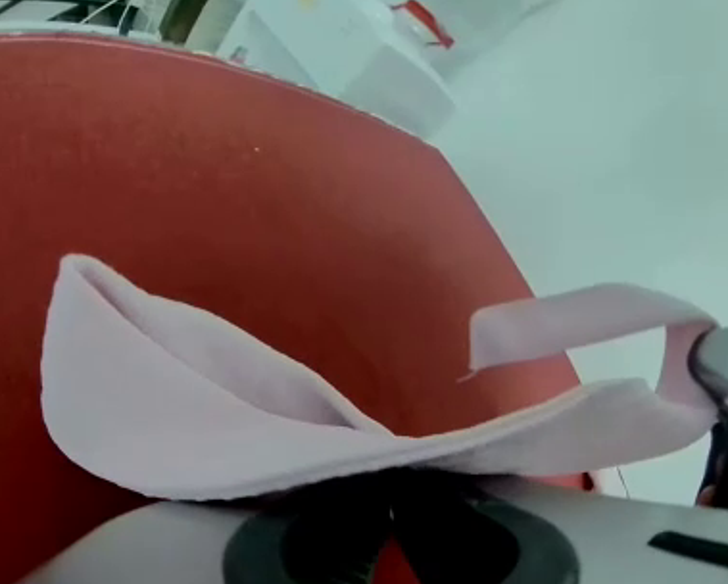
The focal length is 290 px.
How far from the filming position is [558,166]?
1.421ft

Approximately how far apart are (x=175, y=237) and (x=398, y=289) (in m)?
0.121

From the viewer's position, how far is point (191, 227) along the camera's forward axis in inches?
3.91

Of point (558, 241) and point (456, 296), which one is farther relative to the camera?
point (558, 241)

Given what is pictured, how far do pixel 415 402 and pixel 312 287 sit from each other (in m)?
0.074

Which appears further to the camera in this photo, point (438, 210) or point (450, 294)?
point (438, 210)

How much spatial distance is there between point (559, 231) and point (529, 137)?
0.179 metres

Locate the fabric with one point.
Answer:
[206,400]

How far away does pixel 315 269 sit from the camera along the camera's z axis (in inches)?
5.30

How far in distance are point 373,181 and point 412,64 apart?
0.228 m

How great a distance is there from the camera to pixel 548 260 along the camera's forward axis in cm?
48.0

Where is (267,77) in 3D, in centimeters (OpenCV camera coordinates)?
(-7.8, -17.1, 20.2)

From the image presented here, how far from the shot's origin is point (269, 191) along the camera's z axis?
0.456ft

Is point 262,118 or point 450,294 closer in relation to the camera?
point 262,118

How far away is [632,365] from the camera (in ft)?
1.393

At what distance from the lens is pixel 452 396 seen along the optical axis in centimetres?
15.8

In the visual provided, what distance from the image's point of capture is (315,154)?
0.621 feet

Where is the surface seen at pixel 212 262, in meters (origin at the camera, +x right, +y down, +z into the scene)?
(-0.054, -0.011, 0.099)
